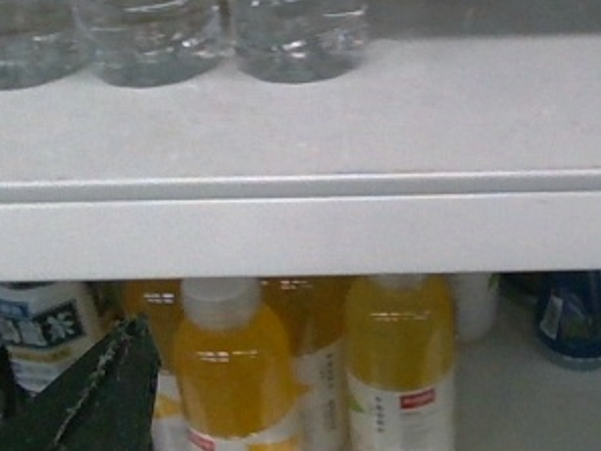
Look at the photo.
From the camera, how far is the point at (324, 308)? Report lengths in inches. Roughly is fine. 20
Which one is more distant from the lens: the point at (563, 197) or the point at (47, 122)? point at (47, 122)
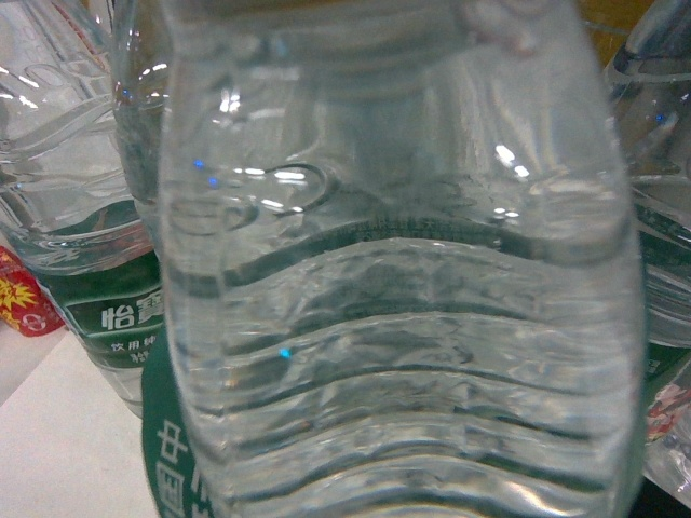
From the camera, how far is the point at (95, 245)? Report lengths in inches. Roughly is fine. 6
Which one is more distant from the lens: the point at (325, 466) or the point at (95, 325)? point at (95, 325)
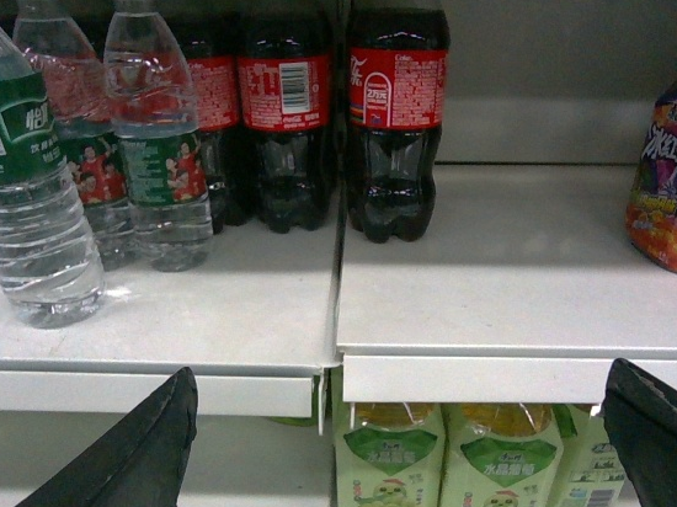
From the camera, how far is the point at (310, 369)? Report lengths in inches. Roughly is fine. 13
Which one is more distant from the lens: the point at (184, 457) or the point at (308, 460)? point at (308, 460)
